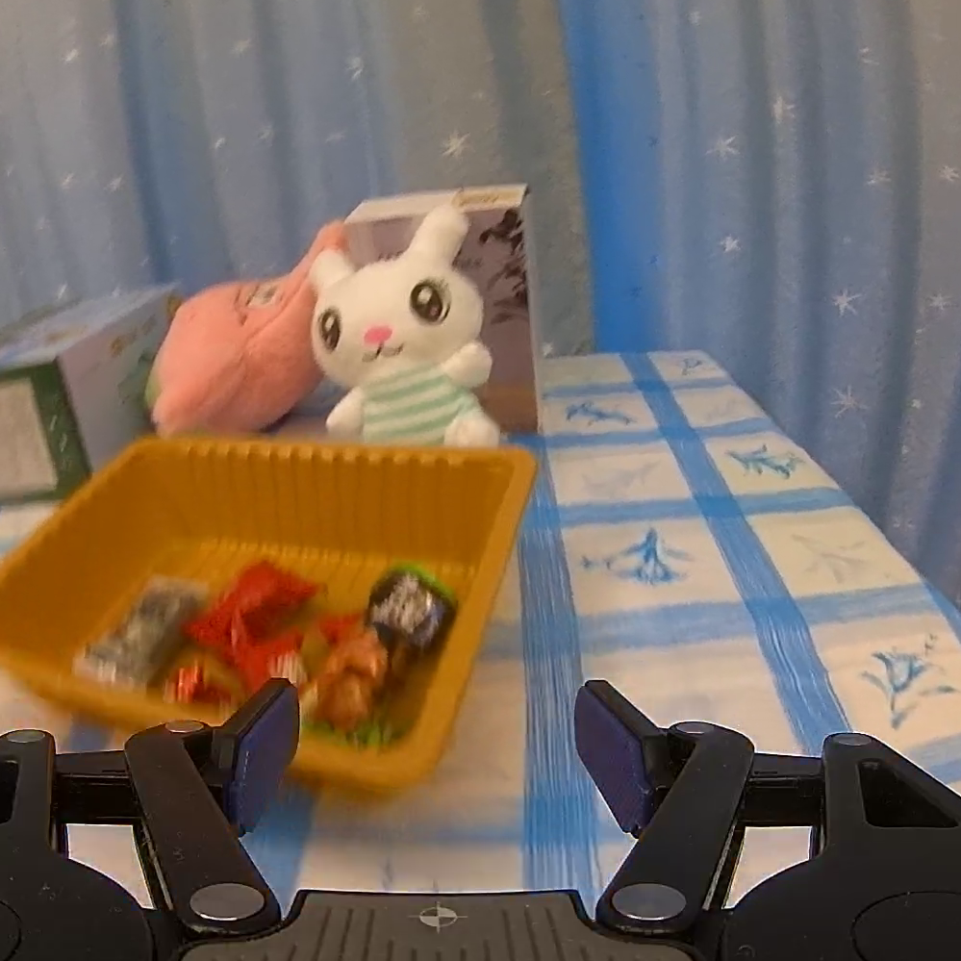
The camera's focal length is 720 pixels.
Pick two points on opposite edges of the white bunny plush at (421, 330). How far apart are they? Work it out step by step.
Real span ≈ 11.9 cm
Edges: (313, 345), (482, 323)
Span in pixels = √((482 − 313)² + (345 − 323)²) = 170 px
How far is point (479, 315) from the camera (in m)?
0.474
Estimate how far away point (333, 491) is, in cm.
41.9
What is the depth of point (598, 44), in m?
0.595
